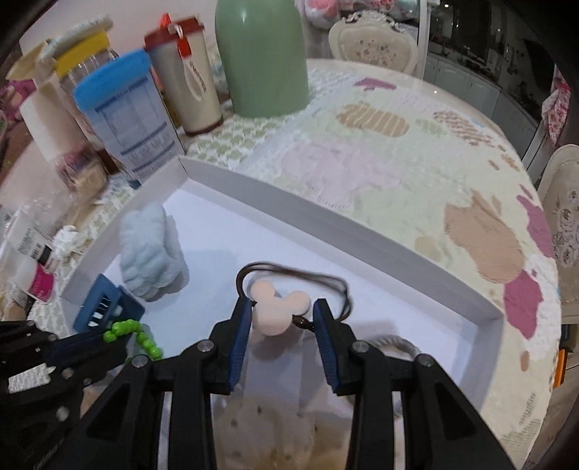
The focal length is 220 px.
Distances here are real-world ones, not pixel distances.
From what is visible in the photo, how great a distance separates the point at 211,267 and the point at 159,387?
116mm

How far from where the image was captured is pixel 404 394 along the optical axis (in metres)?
0.06

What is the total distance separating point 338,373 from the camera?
6.8 centimetres

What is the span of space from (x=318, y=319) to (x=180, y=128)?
0.36 meters

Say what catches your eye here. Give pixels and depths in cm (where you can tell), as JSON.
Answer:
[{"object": "pink mouse-shaped hair tie", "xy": [277, 305]}, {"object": "tray", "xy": [325, 217], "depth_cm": 15.5}, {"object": "dark elastic cord", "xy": [289, 271]}]

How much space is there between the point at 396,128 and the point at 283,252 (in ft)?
0.85

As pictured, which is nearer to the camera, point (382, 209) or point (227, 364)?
point (227, 364)

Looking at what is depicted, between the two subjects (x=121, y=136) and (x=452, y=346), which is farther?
(x=121, y=136)

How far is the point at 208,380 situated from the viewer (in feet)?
0.22

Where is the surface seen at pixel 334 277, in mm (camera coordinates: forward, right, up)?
(155, 40, -22)

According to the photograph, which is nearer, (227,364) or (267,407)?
(227,364)

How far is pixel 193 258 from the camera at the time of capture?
0.589ft

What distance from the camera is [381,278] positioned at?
151 mm

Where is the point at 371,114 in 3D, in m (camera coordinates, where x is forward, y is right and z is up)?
(0.280, 0.145, 0.209)

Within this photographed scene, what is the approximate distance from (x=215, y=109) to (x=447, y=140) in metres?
0.36

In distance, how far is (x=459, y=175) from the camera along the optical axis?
20.0 cm

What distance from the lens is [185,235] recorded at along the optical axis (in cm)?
19.4

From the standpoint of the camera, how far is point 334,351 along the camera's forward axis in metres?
0.08
